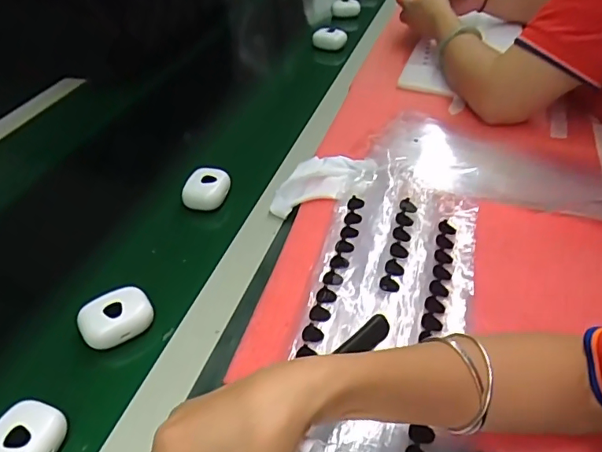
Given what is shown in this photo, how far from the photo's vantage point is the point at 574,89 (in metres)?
0.65

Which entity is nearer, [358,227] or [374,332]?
[374,332]

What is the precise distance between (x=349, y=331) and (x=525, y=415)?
141mm

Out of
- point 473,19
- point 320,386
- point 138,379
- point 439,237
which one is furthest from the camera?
point 473,19

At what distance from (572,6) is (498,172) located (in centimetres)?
21.5

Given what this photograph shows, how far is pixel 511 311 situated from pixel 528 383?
14.2 cm

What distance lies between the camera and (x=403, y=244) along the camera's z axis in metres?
0.47

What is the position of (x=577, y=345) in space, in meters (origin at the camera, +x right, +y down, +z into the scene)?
(0.177, 0.076, 0.322)

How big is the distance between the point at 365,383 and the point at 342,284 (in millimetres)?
180

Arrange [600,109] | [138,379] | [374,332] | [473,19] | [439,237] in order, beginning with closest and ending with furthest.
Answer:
[374,332]
[138,379]
[439,237]
[600,109]
[473,19]

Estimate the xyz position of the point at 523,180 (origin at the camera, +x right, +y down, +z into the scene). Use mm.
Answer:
(248, -50, 562)

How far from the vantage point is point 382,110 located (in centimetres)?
67.6

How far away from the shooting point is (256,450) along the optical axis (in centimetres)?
24.5

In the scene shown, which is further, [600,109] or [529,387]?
[600,109]

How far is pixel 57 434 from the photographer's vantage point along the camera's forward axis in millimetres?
357

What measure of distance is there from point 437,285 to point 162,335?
246 millimetres

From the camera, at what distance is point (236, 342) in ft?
1.37

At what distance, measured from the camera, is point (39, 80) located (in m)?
0.88

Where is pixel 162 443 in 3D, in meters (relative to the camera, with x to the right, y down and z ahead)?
(-0.068, 0.108, 0.249)

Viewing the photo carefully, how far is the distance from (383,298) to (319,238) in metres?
0.10

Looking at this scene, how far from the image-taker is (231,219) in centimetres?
58.4

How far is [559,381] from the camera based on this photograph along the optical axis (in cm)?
31.4

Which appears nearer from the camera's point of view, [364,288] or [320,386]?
[320,386]
